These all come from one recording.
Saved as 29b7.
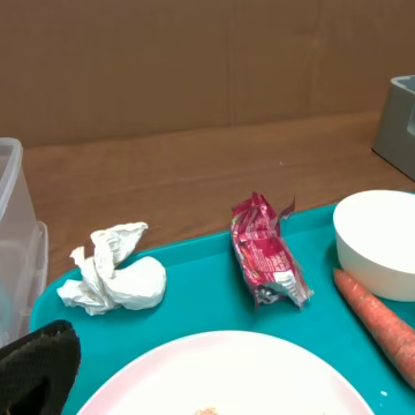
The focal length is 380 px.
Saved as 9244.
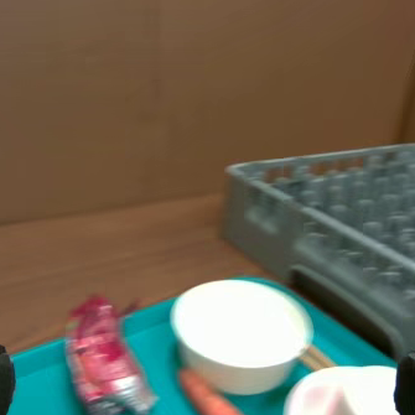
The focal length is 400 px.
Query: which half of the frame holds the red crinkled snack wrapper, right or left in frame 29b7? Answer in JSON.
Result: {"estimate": "right"}
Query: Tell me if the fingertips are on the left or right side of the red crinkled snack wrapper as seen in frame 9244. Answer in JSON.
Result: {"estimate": "right"}
